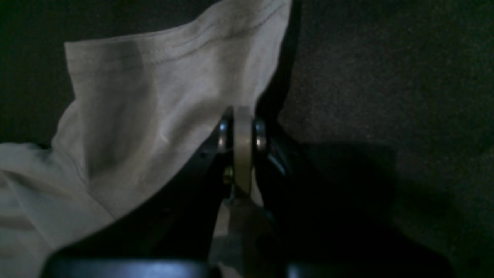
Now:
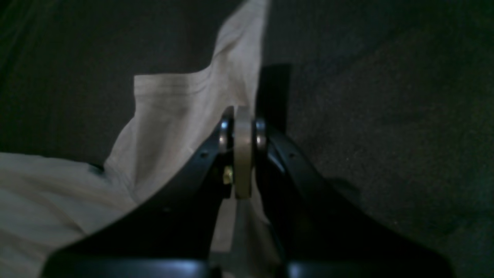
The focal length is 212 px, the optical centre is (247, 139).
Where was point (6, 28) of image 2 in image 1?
out of view
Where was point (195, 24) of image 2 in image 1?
out of view
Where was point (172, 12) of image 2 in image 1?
out of view
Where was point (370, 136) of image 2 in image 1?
[376, 33]
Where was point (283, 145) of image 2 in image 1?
on the gripper
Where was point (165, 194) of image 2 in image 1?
on the gripper
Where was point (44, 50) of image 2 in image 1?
out of view
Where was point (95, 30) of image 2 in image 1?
out of view
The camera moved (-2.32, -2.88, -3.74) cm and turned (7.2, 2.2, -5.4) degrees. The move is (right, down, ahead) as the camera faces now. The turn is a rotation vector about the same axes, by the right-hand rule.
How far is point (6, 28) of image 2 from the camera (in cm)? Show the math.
Match in image 1: out of view, so can't triangulate
Estimated depth ≈ 26.8 cm
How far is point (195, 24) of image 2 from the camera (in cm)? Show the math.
Match in image 1: out of view, so can't triangulate
Estimated depth ≈ 18.8 cm
